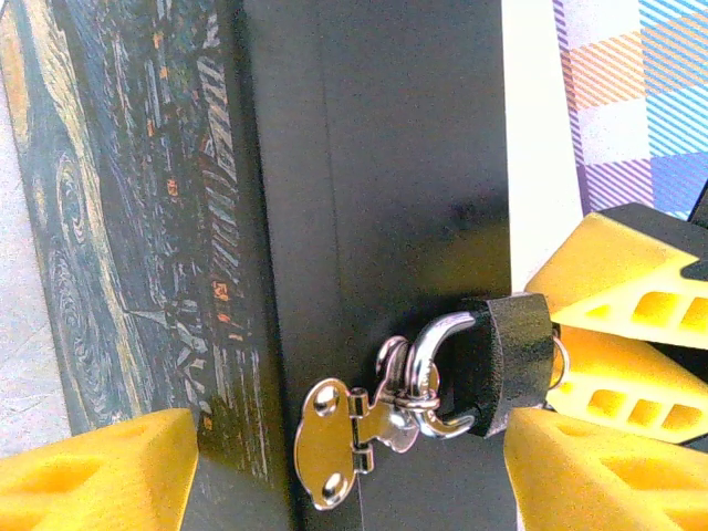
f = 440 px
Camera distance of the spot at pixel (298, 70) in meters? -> 0.071
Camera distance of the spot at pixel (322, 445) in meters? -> 0.079
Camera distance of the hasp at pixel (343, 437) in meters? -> 0.082
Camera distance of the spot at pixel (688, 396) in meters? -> 0.129
